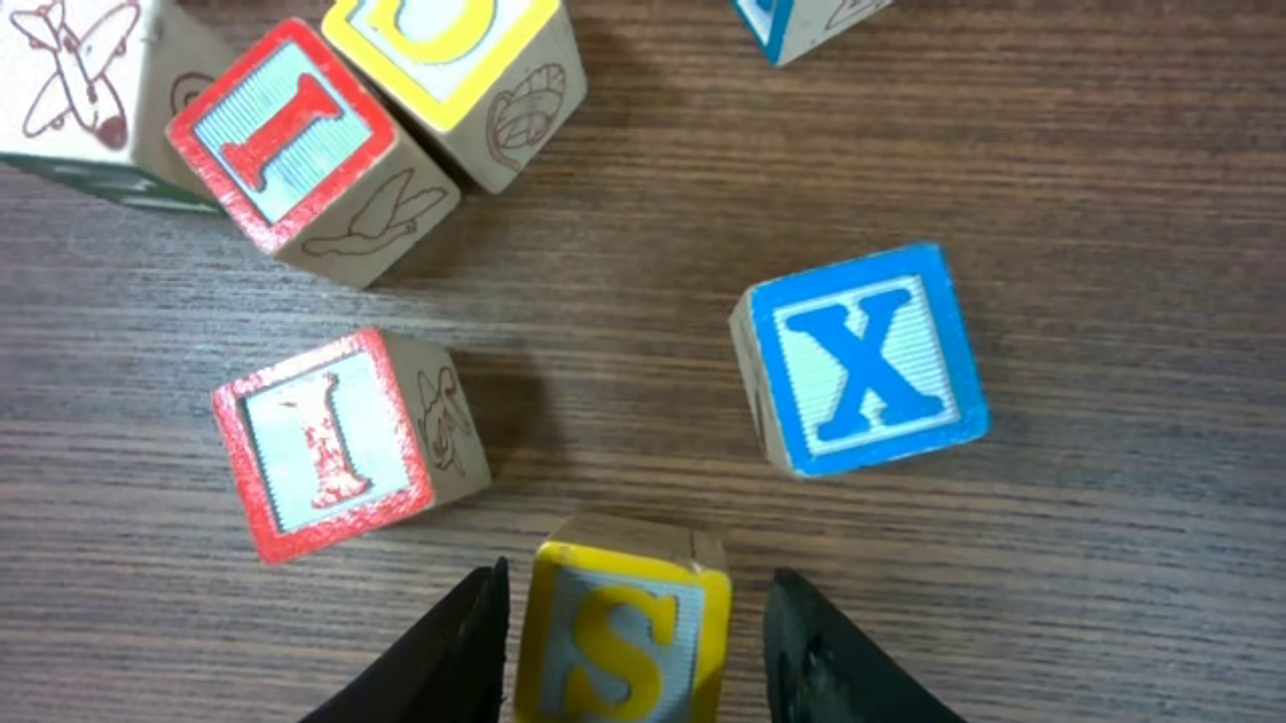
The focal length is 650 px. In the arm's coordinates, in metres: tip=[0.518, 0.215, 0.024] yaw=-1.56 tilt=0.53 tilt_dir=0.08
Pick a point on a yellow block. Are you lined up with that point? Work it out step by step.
Yellow block: pixel (631, 585)
Going straight down, the gripper lands at: (636, 593)
Offset right in the image ≈ -0.001 m
Offset up in the image ≈ 0.001 m
Image right, in the arm's axes = (cos(yaw), sin(yaw)) = (cos(-1.56), sin(-1.56)) = (0.011, -1.000)
Image up, in the arm's axes = (-sin(yaw), cos(yaw)) = (1.000, 0.011)
Move = offset right × image right + offset up × image up = -0.001 × (0.011, -1.000) + 0.001 × (1.000, 0.011) = (0.001, 0.001) m
Goal = tip + move = (0.518, 0.215) + (0.001, 0.001) = (0.519, 0.216) m
Length of the move = √(0.001² + 0.001²) = 0.001 m
Lined up (within 0.02 m)? 0.001 < 0.02, so yes
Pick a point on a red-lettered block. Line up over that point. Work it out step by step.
Red-lettered block: pixel (314, 169)
Going straight down, the gripper lands at: (636, 593)
Offset right in the image ≈ -0.051 m
Offset up in the image ≈ 0.066 m
Image right, in the arm's axes = (cos(yaw), sin(yaw)) = (cos(-1.56), sin(-1.56)) = (0.011, -1.000)
Image up, in the arm's axes = (-sin(yaw), cos(yaw)) = (1.000, 0.011)
Move = offset right × image right + offset up × image up = -0.051 × (0.011, -1.000) + 0.066 × (1.000, 0.011) = (0.065, 0.052) m
Goal = tip + move = (0.518, 0.215) + (0.065, 0.052) = (0.583, 0.267) m
Length of the move = √(0.065² + 0.052²) = 0.083 m
Lined up to begin with (within 0.02 m)? 0.083 ≥ 0.02, so no
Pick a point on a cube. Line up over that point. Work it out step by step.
Cube: pixel (346, 422)
Going straight down, the gripper lands at: (636, 593)
Offset right in the image ≈ -0.046 m
Offset up in the image ≈ 0.025 m
Image right, in the arm's axes = (cos(yaw), sin(yaw)) = (cos(-1.56), sin(-1.56)) = (0.011, -1.000)
Image up, in the arm's axes = (-sin(yaw), cos(yaw)) = (1.000, 0.011)
Move = offset right × image right + offset up × image up = -0.046 × (0.011, -1.000) + 0.025 × (1.000, 0.011) = (0.024, 0.046) m
Goal = tip + move = (0.518, 0.215) + (0.024, 0.046) = (0.542, 0.261) m
Length of the move = √(0.024² + 0.046²) = 0.052 m
Lined up to begin with (within 0.02 m)? 0.052 ≥ 0.02, so no
